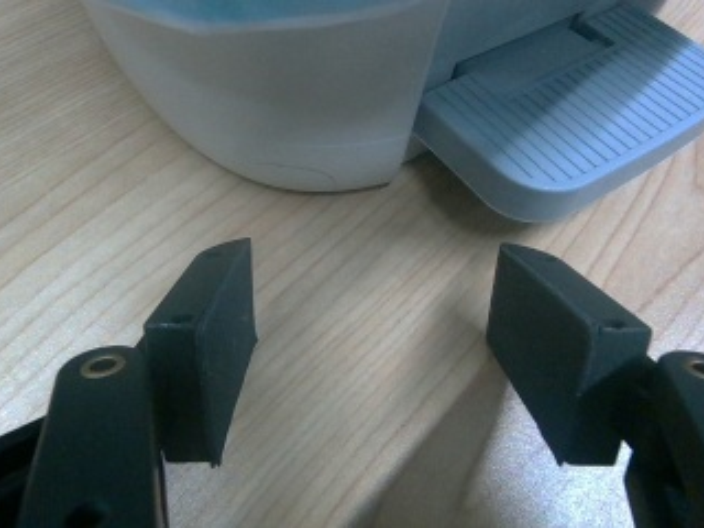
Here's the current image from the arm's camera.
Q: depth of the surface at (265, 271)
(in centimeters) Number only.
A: 11.2
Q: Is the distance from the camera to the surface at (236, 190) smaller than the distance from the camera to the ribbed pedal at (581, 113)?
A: No
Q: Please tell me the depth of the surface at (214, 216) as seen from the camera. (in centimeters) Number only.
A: 11.8
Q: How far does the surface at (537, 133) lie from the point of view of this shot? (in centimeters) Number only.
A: 9.8
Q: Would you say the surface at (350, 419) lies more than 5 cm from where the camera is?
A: Yes
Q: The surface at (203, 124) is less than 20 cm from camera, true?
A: Yes
